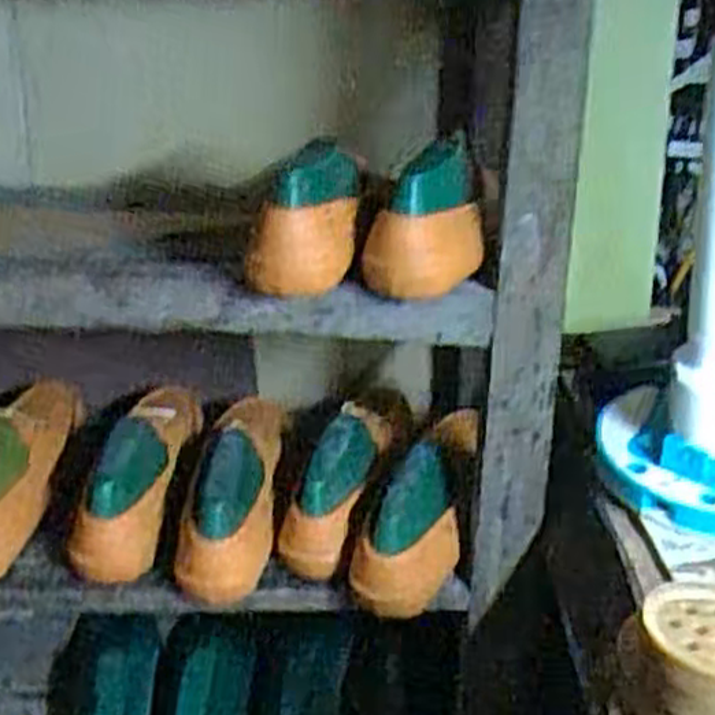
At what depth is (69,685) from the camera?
1093 millimetres

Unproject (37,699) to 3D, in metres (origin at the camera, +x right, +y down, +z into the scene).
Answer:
(-0.351, 0.374, 1.096)

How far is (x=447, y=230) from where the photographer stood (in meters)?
0.67

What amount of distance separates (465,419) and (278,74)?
1.241 ft

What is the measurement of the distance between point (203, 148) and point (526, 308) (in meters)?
0.44

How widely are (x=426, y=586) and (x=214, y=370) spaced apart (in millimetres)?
524

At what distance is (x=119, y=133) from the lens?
3.409 ft

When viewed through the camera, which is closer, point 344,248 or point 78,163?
point 344,248

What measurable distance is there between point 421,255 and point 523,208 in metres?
0.08

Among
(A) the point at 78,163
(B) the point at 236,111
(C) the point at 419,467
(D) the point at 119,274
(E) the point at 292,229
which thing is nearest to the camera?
(E) the point at 292,229

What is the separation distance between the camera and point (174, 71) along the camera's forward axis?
3.141ft

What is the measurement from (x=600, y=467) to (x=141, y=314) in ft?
1.19

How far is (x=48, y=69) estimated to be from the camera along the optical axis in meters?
1.04

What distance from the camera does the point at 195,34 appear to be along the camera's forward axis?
2.945 feet

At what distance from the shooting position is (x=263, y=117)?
3.170 feet

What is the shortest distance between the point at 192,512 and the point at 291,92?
0.39m

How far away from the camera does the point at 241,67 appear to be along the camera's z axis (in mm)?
895

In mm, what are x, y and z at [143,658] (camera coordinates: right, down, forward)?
(-232, 324, 1078)

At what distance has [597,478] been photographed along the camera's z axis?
73.6 cm

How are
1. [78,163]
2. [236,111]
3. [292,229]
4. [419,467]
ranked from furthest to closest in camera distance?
[78,163]
[236,111]
[419,467]
[292,229]

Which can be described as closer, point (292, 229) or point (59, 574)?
point (292, 229)

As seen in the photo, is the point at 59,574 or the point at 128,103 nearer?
the point at 59,574

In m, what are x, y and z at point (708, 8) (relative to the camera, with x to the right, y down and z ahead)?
(0.299, -0.297, 0.819)
